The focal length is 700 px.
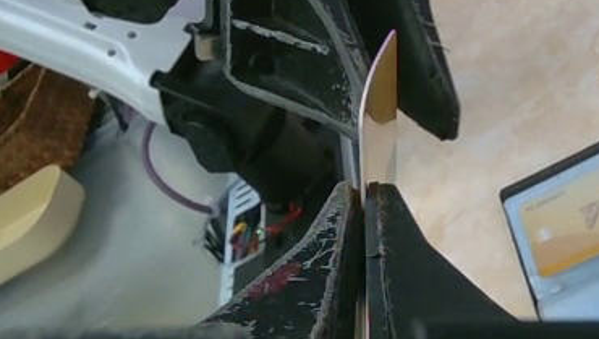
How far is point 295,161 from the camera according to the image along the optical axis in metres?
0.536

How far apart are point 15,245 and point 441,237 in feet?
1.521

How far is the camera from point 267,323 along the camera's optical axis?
8.0cm

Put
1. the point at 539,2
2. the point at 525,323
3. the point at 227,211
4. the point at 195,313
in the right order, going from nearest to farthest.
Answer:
the point at 525,323 → the point at 539,2 → the point at 195,313 → the point at 227,211

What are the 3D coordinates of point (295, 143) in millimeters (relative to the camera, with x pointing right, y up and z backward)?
(-1, 20, -534)

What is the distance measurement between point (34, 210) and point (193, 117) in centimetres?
40.5

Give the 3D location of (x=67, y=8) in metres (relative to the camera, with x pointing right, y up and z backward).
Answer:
(-0.155, 0.109, -0.487)

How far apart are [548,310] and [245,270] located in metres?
0.253

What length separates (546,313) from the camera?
0.367m

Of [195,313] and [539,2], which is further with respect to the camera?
[195,313]

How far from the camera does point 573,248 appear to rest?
1.229 feet

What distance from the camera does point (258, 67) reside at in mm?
259

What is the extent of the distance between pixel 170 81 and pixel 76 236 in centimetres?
34.7

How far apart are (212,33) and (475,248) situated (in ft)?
0.786

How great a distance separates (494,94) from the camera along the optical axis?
500 millimetres

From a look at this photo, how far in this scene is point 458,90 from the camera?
0.528 m

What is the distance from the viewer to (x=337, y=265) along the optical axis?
99 millimetres

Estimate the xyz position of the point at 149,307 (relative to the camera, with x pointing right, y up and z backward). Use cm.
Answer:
(-11.9, -11.1, -60.5)

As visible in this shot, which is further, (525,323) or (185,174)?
(185,174)

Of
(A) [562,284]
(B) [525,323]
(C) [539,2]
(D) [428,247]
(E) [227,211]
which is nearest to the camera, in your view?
(B) [525,323]

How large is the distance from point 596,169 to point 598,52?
107 millimetres

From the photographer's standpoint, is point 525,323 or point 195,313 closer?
point 525,323

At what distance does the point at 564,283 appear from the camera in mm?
369
